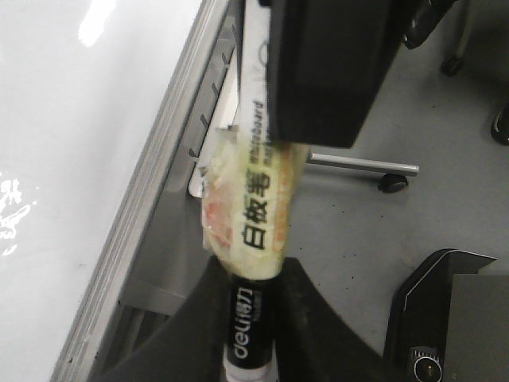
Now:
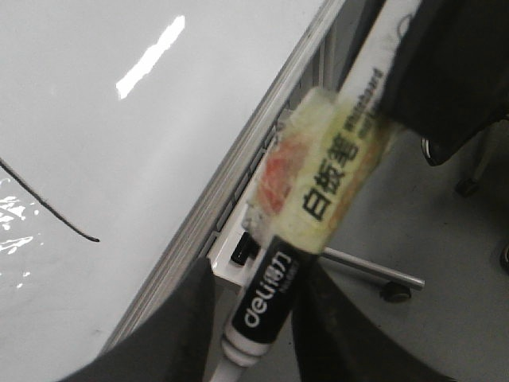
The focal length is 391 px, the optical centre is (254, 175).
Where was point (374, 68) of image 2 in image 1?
moved
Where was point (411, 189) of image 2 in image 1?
[396, 79]
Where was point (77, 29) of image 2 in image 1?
out of view
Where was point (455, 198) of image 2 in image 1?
[440, 79]
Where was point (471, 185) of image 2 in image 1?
[455, 61]
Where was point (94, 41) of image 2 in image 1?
out of view
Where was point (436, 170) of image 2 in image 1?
[418, 54]
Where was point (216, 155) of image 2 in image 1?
[163, 73]
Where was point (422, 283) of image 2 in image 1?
[417, 169]
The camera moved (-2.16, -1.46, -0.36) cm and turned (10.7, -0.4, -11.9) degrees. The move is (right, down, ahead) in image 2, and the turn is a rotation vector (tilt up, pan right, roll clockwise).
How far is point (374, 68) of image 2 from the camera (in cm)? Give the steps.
Same point in image 1: it moved, so can't triangulate
Estimated depth ≈ 8.6 cm
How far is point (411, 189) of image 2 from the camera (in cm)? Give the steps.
Same point in image 1: (396, 79)
Lens distortion: small
Without the rotation = (396, 79) rotated by (-10.7, 0.4, 11.9) degrees = (405, 184)
Disparity in x = 405 - 411 = -6 px, too small to triangulate
Estimated depth ≈ 132.4 cm
